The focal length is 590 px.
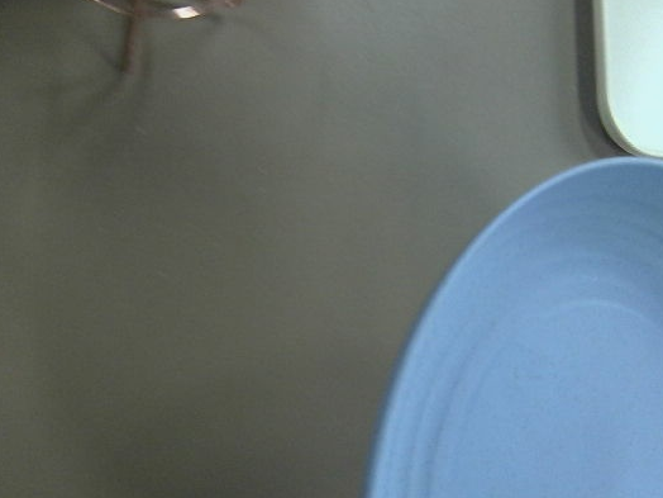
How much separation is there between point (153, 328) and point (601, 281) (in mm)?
180

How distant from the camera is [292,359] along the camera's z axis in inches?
10.87

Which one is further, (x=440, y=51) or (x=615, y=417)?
(x=440, y=51)

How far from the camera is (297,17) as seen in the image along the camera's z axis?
0.977 feet

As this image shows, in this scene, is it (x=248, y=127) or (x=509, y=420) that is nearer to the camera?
(x=509, y=420)

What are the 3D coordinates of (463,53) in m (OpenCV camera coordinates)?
(0.075, -0.110, 0.333)

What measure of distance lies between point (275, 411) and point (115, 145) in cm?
13.9

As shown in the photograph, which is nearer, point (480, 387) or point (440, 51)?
point (480, 387)

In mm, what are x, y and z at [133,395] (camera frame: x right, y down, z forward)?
(-84, 62, 249)

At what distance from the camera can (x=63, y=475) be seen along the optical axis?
23.5cm

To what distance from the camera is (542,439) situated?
0.197 m

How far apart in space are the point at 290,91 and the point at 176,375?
0.146 meters

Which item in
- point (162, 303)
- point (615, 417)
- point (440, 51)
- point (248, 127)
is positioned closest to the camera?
point (615, 417)

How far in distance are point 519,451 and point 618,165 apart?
10.0cm

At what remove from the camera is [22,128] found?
24.5cm

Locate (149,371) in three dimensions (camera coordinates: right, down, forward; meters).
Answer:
(-0.078, 0.053, 0.252)

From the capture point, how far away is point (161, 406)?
0.252 meters

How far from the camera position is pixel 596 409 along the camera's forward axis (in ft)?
0.679

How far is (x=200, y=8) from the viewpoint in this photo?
10.97 inches

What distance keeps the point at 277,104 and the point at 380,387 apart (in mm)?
148

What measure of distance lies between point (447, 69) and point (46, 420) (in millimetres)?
263

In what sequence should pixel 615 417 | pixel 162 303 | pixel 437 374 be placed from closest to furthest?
pixel 437 374, pixel 615 417, pixel 162 303

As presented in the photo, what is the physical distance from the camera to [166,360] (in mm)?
255
